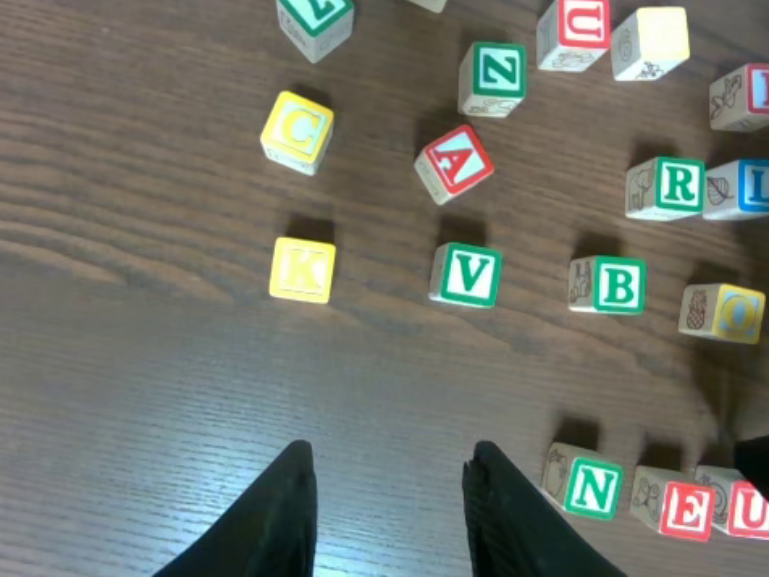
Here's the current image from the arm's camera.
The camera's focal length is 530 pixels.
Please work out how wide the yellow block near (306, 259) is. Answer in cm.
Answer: ~2.9 cm
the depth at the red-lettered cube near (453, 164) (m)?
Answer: ~0.275 m
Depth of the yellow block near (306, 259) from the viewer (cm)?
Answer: ~26.4 cm
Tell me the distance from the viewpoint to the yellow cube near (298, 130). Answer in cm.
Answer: ~26.6 cm
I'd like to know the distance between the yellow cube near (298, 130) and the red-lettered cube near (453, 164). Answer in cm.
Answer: ~8.2 cm
